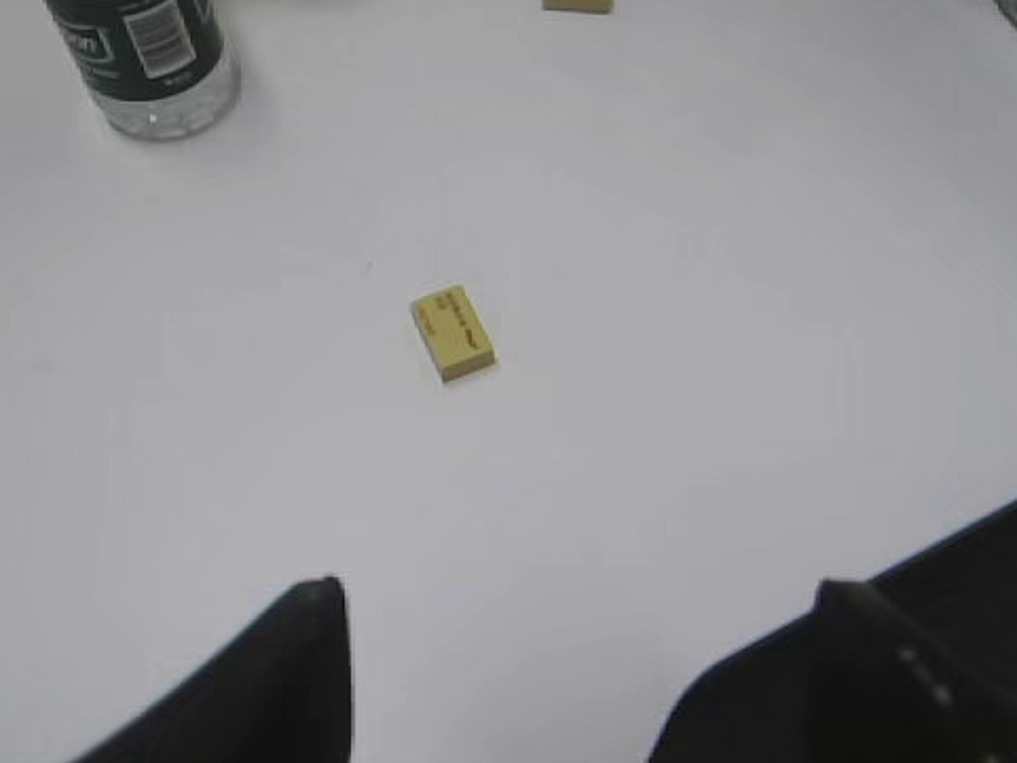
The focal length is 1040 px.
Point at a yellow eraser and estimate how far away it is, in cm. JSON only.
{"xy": [447, 318], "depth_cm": 38.5}
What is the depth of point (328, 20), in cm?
47.9
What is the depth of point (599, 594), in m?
0.347
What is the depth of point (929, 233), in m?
0.424
